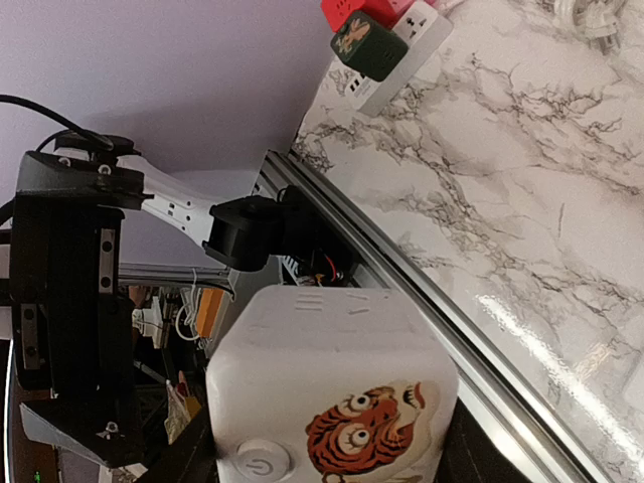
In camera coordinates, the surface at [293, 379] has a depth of 70 mm.
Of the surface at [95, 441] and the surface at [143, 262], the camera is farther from the surface at [143, 262].
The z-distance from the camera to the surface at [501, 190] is 281 mm.
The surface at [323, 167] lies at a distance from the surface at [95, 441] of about 447 mm.
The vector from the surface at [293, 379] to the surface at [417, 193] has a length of 321 mm.
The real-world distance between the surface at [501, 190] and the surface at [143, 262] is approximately 638 mm.
